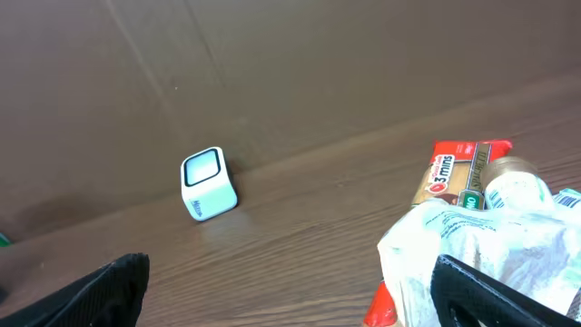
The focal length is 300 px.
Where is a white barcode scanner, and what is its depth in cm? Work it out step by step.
Pixel: (209, 193)
Edge pixels: (181, 192), (230, 176)
Size in the image = √((230 - 181)² + (192 - 176)²) = 52 px
Actual size ≈ 9.2 cm
Depth = focal length · actual size / size in the image = 300 · 9.2 / 52 = 53.1 cm
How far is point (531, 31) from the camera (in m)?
0.494
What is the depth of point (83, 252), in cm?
61.3
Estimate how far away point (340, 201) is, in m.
0.436
